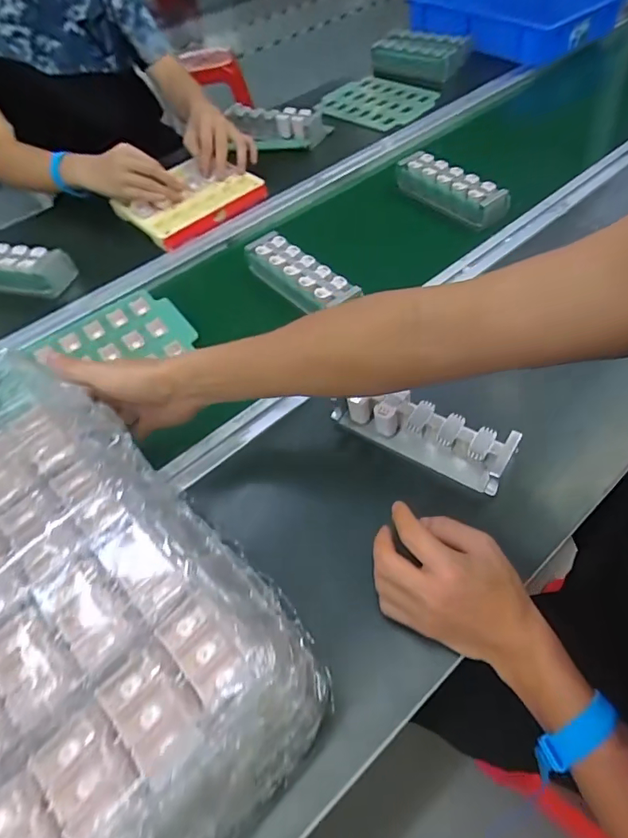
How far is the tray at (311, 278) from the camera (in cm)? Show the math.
Edge pixels: (249, 244), (339, 304)
Actual span ≈ 14.6 cm
Span in the image = √((339 − 249)² + (304 − 244)²) = 108 px
Focal length ≈ 480 px
Distance from the camera = focal length × actual span / span in the image = 480 × 14.6 / 108 = 64.9 cm
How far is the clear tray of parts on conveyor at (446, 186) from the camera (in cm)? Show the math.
Edge pixels: (396, 167), (505, 216)
Actual span ≈ 18.9 cm
Span in the image = √((505 − 396)² + (216 − 167)²) = 120 px
Distance from the camera = focal length × actual span / span in the image = 480 × 18.9 / 120 = 75.6 cm
